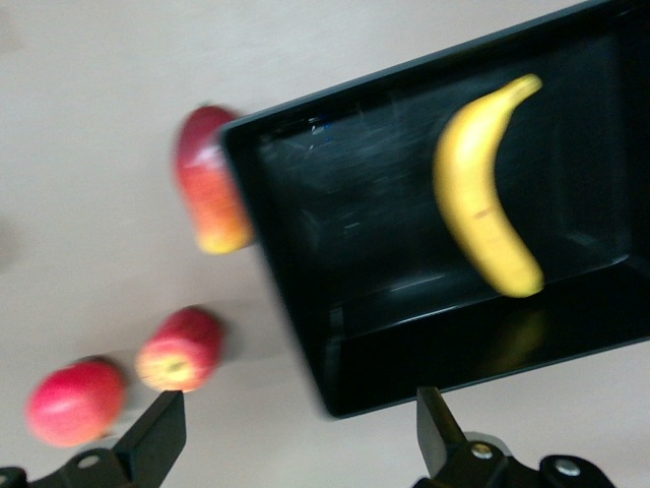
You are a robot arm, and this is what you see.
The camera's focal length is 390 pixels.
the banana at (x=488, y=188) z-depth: 12.7 in
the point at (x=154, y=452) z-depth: 4.9 in
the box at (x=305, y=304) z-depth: 13.7 in
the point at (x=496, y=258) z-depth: 13.4 in
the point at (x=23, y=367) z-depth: 16.6 in
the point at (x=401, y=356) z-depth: 14.0 in
